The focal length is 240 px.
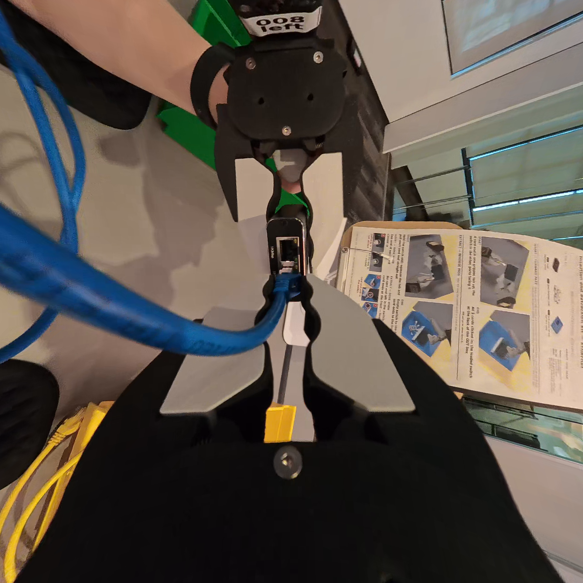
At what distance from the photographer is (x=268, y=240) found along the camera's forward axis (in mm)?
143

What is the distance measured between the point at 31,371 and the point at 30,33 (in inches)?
13.33

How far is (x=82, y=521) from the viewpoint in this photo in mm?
45

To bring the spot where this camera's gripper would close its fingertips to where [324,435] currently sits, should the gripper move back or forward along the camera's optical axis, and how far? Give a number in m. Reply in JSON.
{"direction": "forward", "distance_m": 0.561}

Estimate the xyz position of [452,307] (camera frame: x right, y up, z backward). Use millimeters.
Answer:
(286, -28, -433)

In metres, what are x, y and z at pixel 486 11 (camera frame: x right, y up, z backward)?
(1.673, 2.399, -2.097)

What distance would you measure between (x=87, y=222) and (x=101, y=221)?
0.015 m

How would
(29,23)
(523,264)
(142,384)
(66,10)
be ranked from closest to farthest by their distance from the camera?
(142,384), (66,10), (29,23), (523,264)

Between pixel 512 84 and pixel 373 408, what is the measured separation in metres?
3.784

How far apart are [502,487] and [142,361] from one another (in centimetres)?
39.1

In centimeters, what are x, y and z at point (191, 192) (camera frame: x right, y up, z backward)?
(-16.2, 15.9, -39.5)

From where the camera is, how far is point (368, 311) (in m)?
0.475

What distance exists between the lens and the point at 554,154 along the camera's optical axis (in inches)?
132.67

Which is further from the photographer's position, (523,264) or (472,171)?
(472,171)

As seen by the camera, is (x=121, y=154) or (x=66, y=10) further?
(x=121, y=154)

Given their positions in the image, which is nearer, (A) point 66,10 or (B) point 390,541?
(B) point 390,541

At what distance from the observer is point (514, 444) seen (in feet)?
9.329

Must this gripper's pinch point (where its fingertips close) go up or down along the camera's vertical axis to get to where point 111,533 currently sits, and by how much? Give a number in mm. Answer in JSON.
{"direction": "down", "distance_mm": 48}

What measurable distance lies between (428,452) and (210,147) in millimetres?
430

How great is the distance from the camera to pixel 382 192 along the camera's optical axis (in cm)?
314.9

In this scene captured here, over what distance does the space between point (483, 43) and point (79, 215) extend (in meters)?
3.660

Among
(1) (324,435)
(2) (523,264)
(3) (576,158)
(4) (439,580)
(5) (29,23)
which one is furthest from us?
(3) (576,158)

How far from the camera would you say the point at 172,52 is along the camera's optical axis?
22.2 centimetres

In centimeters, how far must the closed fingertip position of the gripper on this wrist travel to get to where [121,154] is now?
33.3

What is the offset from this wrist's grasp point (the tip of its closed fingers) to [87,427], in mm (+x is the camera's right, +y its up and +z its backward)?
(-213, -150, -112)

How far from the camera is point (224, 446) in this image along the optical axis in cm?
5.3

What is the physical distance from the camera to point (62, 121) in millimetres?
273
